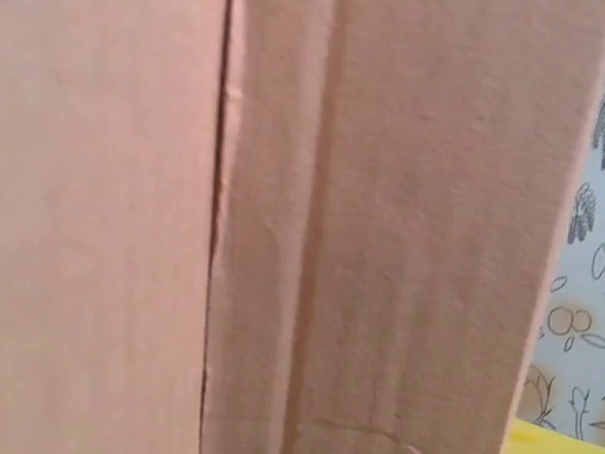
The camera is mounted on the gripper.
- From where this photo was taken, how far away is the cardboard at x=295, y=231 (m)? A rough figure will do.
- 0.06m
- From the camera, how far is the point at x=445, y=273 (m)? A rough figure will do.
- 0.06m
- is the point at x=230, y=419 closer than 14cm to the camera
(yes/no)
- yes
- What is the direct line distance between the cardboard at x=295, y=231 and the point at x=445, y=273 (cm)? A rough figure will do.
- 2cm
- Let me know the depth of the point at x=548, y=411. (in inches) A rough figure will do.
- 6in
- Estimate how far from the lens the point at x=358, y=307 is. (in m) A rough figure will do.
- 0.06m
